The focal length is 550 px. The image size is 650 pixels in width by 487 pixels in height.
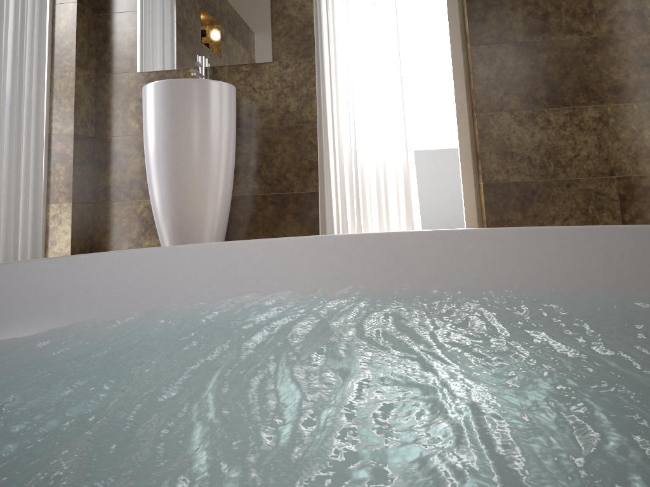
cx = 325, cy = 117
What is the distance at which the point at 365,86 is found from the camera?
288cm

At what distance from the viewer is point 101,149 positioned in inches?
119

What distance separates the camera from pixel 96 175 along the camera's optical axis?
3.00 m

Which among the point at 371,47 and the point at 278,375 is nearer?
the point at 278,375

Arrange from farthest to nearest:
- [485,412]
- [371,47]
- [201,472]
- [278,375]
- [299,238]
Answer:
1. [371,47]
2. [299,238]
3. [278,375]
4. [485,412]
5. [201,472]

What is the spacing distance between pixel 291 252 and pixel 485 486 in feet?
3.33

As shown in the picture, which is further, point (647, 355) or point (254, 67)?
point (254, 67)

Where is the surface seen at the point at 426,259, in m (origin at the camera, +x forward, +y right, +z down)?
(1.39, 0.26, 0.36)

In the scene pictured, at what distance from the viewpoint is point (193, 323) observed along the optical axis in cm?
100

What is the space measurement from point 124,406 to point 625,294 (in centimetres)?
101

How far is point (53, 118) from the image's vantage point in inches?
113

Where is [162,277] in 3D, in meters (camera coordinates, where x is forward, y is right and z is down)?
(1.23, -0.36, 0.36)

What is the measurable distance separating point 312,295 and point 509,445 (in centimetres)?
81

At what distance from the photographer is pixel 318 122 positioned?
2.85 metres

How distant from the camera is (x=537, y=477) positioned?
400 millimetres

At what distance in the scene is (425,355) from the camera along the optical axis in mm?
736

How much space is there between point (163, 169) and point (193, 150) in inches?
6.5

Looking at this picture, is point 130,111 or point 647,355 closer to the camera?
point 647,355

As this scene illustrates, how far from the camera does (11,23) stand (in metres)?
2.37

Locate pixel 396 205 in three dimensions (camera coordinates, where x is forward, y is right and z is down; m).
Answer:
(2.74, 0.36, 0.44)

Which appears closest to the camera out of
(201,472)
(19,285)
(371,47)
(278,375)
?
(201,472)

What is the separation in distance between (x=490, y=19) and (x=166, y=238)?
196 centimetres

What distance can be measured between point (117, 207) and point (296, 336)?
2.34m
